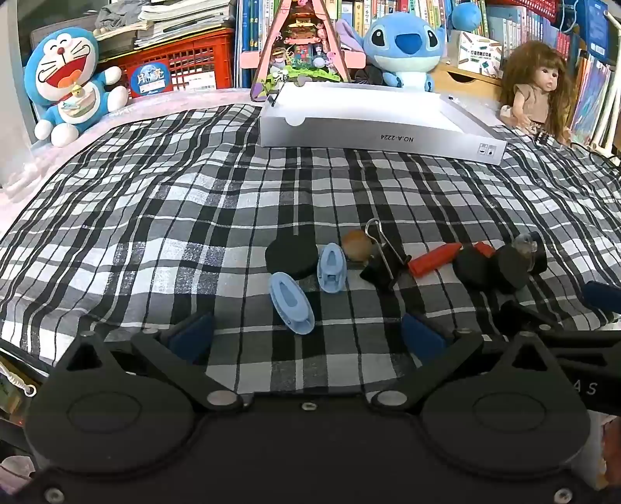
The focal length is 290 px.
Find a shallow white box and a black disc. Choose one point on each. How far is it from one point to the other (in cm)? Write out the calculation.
Shallow white box: at (328, 111), depth ≈ 40.1 cm
Black disc: at (292, 254), depth ≈ 18.3 cm
Offset in the image plane ≈ 20.9 cm
Depth offset = 40.1 - 18.3 = 21.8 cm
Straight-line distance = sqrt(offset in the image plane^2 + depth offset^2) = sqrt(20.9^2 + 21.8^2) = 30.2 cm
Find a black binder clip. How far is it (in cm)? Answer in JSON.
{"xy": [382, 270], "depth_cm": 17.1}
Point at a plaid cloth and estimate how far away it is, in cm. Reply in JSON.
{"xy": [156, 226], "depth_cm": 19.3}
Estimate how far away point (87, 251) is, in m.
0.186
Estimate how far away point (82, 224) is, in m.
0.205
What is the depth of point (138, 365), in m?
0.074
